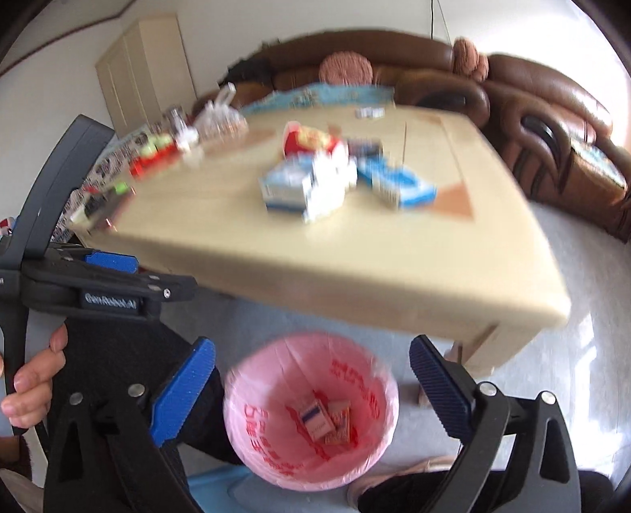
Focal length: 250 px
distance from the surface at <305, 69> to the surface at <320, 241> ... 74.1 inches
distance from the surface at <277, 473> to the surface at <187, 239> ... 13.9 inches
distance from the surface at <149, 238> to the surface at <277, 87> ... 71.4 inches
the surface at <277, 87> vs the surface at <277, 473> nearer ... the surface at <277, 473>
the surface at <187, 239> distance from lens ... 11.8 inches
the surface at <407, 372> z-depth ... 22.2 inches
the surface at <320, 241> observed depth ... 10.2 inches
